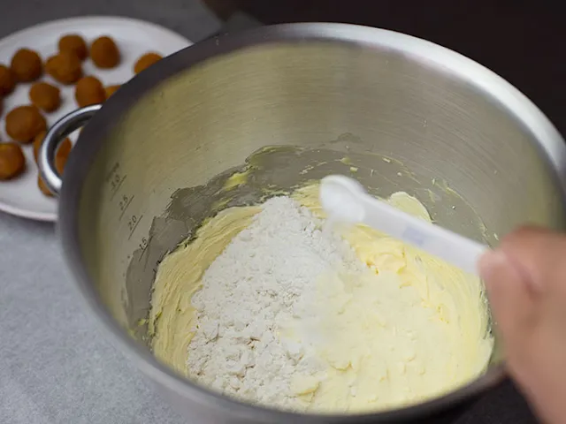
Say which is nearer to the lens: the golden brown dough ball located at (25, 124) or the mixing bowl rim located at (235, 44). the mixing bowl rim
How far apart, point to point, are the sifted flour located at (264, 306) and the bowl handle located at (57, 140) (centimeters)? 13.5 centimetres
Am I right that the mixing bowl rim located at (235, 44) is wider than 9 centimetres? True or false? true
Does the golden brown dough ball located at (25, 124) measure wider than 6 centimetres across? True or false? false
